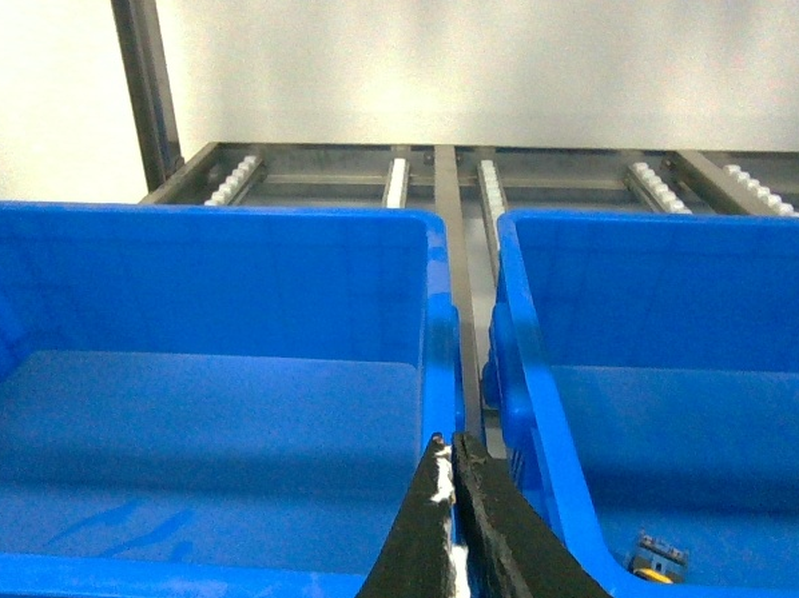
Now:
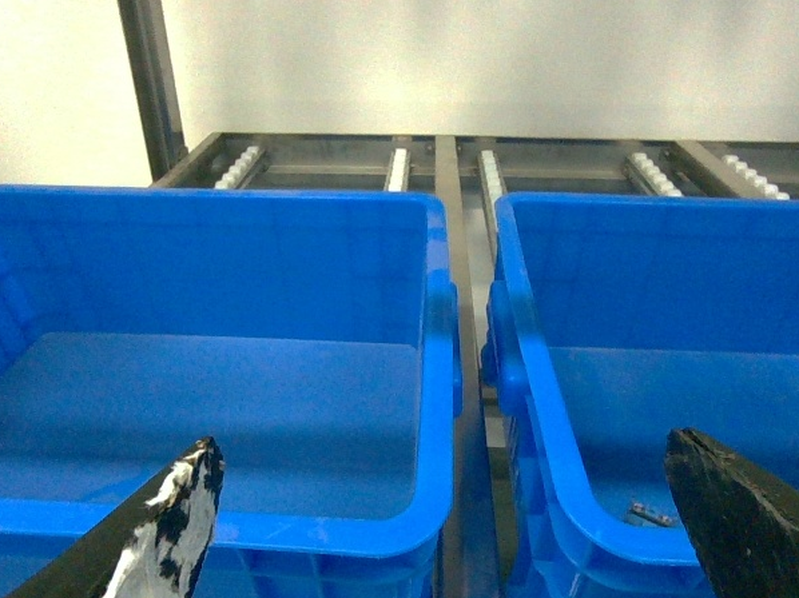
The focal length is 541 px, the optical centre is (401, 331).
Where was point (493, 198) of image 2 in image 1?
[494, 211]
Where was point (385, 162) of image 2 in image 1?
[384, 172]
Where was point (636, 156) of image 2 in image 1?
[637, 166]
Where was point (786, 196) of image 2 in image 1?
[790, 207]
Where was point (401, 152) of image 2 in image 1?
[400, 162]
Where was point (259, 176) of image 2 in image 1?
[257, 186]
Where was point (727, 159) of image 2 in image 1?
[729, 169]
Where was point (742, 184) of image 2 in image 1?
[744, 195]
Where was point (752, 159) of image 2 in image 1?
[754, 169]
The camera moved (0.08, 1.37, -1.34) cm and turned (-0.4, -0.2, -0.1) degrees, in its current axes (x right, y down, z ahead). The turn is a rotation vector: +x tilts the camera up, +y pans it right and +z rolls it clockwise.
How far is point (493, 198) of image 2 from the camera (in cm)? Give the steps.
Match in image 1: (494, 211)
Lens distortion: small
Corrected for the turn = (494, 211) rotated by (0.4, 0.2, 0.1) degrees = (496, 207)
Parallax in y = 207 − 198 = 9 px, too small to triangulate
Depth ≈ 87.9 cm
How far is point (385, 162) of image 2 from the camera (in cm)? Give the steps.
Match in image 1: (384, 172)
Lens distortion: small
Corrected for the turn = (384, 172) rotated by (0.4, 0.2, 0.1) degrees = (386, 168)
Parallax in y = 168 − 162 = 6 px, too small to triangulate
Depth ≈ 107.3 cm
